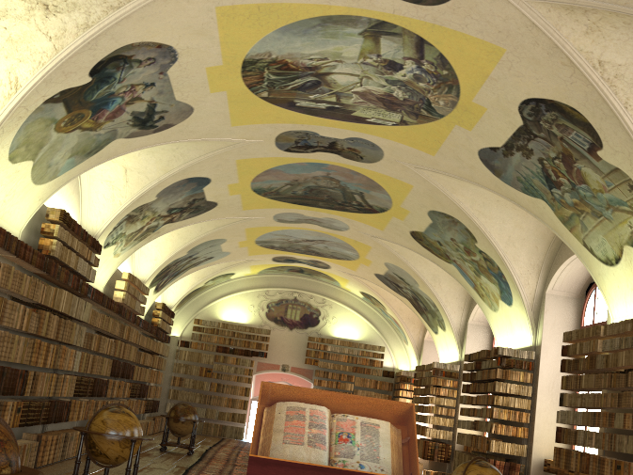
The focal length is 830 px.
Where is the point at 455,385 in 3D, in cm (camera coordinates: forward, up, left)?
(2731, -480, -452)

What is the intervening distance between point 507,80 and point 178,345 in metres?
25.8

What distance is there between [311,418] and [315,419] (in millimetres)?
33

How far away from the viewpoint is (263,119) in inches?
667

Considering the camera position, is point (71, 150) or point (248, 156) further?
point (248, 156)

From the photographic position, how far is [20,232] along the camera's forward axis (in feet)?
49.9

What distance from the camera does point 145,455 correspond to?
836 inches

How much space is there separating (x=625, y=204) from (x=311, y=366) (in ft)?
81.6

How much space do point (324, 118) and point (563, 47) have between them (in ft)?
21.0

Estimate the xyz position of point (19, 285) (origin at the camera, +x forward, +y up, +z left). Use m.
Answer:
(13.87, -0.81, 4.99)

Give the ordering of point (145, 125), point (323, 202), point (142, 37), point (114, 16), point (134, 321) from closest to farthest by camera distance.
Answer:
1. point (114, 16)
2. point (142, 37)
3. point (145, 125)
4. point (323, 202)
5. point (134, 321)

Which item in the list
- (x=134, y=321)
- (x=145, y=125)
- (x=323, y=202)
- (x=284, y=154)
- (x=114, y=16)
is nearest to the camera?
(x=114, y=16)

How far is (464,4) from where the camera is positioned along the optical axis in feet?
37.0

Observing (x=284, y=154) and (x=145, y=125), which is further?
(x=284, y=154)

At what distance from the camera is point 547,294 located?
20.0 metres

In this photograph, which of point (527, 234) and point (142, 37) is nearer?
point (142, 37)

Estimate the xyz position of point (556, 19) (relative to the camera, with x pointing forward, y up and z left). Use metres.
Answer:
(10.87, 2.82, -3.10)

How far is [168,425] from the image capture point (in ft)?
77.2

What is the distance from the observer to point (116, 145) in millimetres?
15898

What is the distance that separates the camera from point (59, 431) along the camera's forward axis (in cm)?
1738

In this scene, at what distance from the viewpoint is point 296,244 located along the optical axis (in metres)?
30.4

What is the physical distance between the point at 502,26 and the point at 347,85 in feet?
13.0

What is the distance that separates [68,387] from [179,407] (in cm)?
570
